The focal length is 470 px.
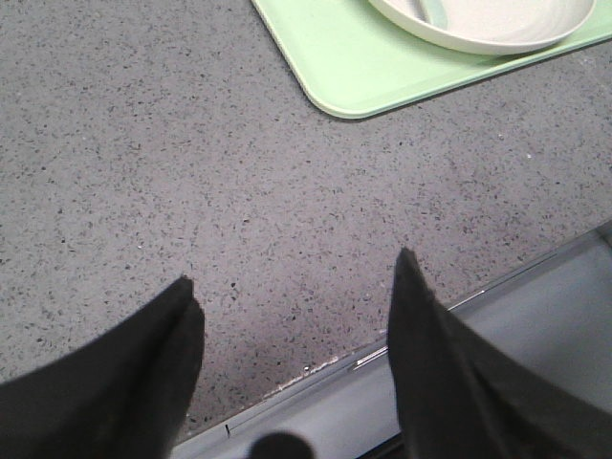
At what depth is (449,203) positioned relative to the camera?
316mm

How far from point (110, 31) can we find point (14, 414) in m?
0.34

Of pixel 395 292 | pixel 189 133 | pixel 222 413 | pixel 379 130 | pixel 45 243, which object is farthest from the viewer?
pixel 379 130

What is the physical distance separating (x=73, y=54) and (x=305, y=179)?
0.19 meters

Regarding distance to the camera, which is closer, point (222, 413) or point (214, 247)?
point (222, 413)

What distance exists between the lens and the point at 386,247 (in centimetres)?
29.5

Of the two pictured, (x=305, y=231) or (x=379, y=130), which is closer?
(x=305, y=231)

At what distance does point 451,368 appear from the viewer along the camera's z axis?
8.5 centimetres

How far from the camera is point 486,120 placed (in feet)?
1.16

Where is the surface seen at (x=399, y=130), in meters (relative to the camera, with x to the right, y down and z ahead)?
(0.067, -0.056, 0.340)

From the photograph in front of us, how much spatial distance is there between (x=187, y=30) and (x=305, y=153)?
139 mm

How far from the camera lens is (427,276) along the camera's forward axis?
0.29 metres

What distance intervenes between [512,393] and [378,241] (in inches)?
8.88

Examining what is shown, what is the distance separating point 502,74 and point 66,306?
0.35 metres

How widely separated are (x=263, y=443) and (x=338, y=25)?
0.30 metres

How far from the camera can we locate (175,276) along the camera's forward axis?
0.887 feet

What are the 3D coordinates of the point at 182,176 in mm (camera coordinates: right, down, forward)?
(-80, -20, 301)

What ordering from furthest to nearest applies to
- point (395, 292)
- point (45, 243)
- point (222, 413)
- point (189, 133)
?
point (189, 133)
point (45, 243)
point (222, 413)
point (395, 292)

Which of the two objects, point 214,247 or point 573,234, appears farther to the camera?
point 573,234

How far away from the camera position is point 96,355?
0.08m

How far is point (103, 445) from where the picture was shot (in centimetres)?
7.2

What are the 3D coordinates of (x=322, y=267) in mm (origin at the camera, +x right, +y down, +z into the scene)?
(10, 36, 284)

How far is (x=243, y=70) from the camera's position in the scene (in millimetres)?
348
